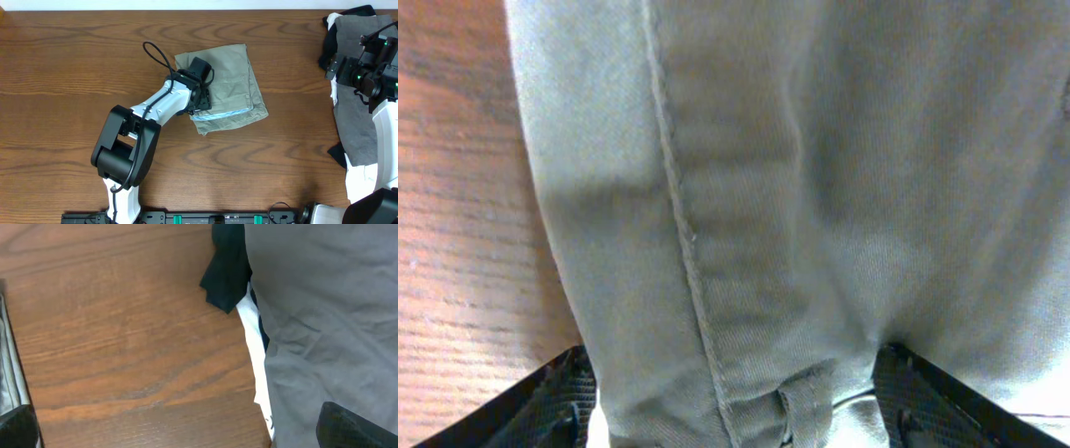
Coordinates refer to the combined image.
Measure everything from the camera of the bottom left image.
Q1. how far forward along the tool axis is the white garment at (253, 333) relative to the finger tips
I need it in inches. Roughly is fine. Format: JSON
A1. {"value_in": 7}

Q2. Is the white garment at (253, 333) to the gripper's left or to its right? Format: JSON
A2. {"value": "right"}

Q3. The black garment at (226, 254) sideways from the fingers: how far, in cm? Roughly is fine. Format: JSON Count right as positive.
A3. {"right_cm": 5}

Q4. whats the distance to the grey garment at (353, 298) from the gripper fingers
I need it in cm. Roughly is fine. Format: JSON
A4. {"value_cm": 24}

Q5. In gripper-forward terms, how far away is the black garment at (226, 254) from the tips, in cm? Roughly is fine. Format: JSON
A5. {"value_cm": 25}

